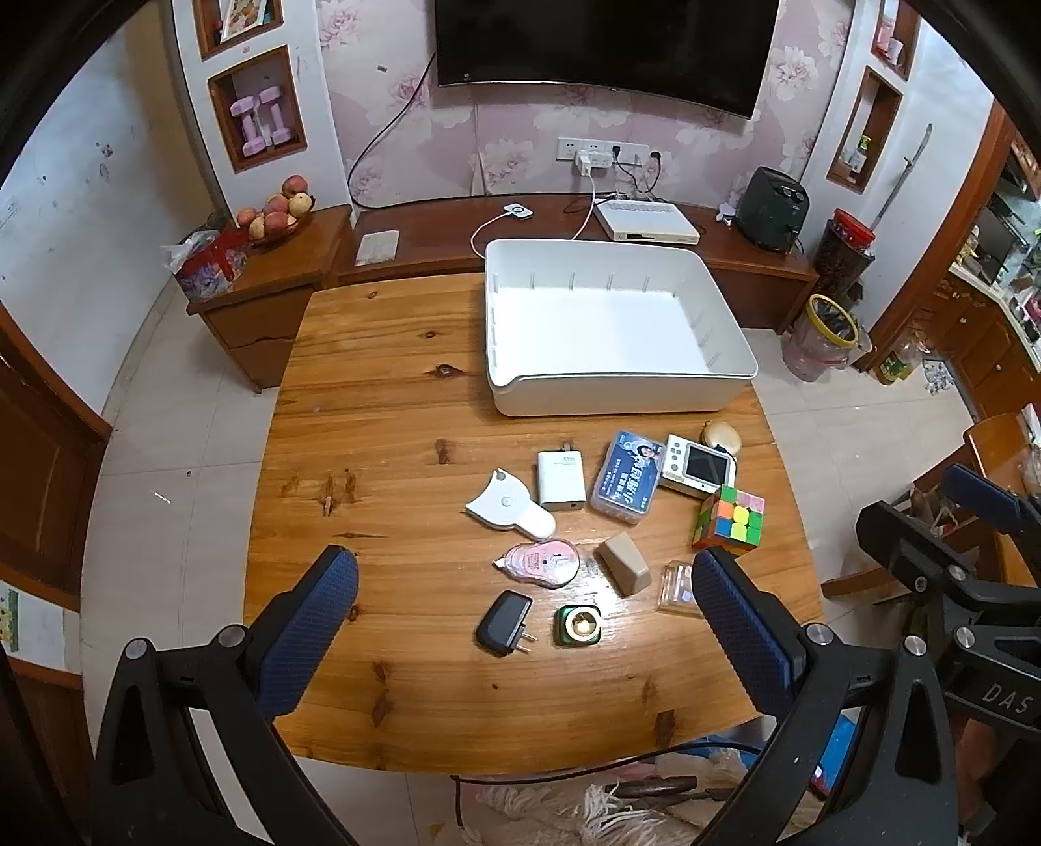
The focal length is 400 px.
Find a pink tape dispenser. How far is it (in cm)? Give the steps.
Pixel: (551, 562)
Endpoints: (504, 571), (580, 559)
Apparent span = √((580 - 504)² + (571 - 559)²) = 77 px
Actual span ≈ 7.2 cm
Depth = focal length · actual span / apparent span = 400 · 7.2 / 77 = 37.4 cm
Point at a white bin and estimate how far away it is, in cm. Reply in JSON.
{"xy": [594, 327], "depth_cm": 52.3}
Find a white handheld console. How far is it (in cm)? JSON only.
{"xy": [695, 471], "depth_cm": 39.6}
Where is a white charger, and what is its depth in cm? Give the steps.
Pixel: (561, 483)
Endpoints: (559, 451), (563, 510)
Apparent span = √((563 - 559)² + (510 - 451)²) = 59 px
Actual span ≈ 5.9 cm
Depth = focal length · actual span / apparent span = 400 · 5.9 / 59 = 40.0 cm
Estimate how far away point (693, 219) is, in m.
1.238
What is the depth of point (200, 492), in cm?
102.2
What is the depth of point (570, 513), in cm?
39.6
